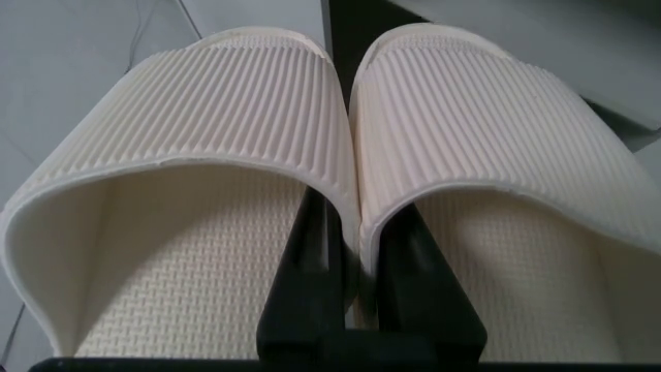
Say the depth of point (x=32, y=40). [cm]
Point (x=32, y=40) is at a depth of 129 centimeters.
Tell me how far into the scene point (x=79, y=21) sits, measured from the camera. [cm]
Point (x=79, y=21) sits 130 centimeters from the camera.
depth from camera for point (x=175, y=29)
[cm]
From where the picture was taken, point (x=175, y=29) is about 120 centimeters away.
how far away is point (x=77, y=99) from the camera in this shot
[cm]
The picture puts point (x=77, y=99) at a depth of 115 centimeters.
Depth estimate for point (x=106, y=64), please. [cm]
Along the camera's viewing axis, point (x=106, y=64) is 119 centimeters out.
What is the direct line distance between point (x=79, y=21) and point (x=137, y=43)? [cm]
The Euclidean distance from point (x=79, y=21) to point (x=137, y=43) measures 32 centimeters.
